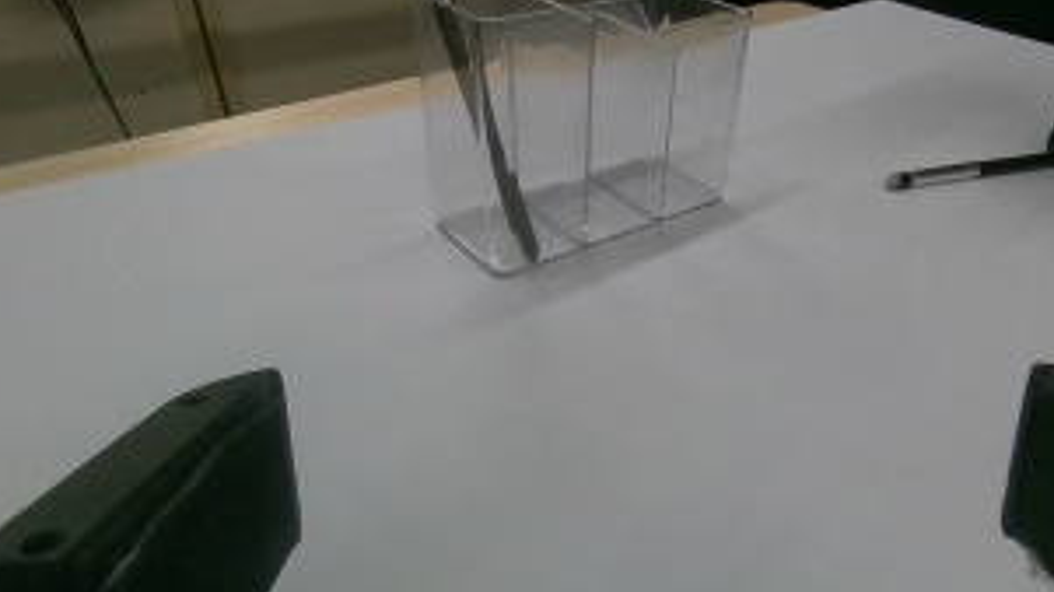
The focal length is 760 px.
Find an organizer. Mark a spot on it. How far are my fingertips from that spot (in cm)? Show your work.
Where the fingertips would meet: at (640, 397), depth ~ 11.4 cm
Organizer: at (583, 85), depth ~ 27.7 cm
Ahead = object depth - fingertip depth = 27.7 - 11.4 = 16.3 cm
Right of the fingertips ~ -0.7 cm
Down from the fingertips ~ -10.3 cm
Total distance = sqrt(ahead**2 + right**2 + down**2) = sqrt(16.3**2 + (-0.7)**2 + (-10.3)**2) = 19.3 cm
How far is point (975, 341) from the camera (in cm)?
27.9
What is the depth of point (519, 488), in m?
0.222
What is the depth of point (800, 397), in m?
0.254
